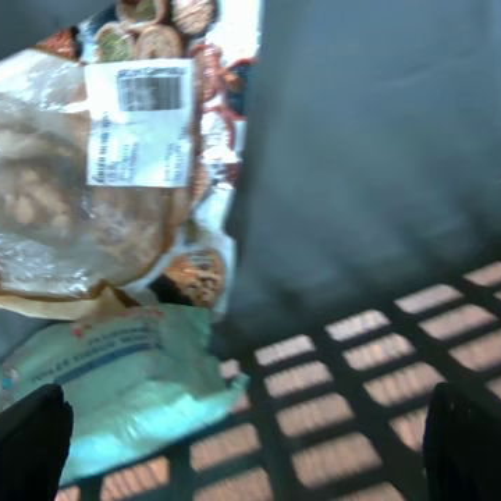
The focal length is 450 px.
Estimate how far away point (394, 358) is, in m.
0.184
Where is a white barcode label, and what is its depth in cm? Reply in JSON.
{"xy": [139, 95], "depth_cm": 16.1}
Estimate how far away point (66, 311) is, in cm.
21.2
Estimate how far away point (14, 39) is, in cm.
19.5
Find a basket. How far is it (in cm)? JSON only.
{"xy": [452, 217], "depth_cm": 23.3}
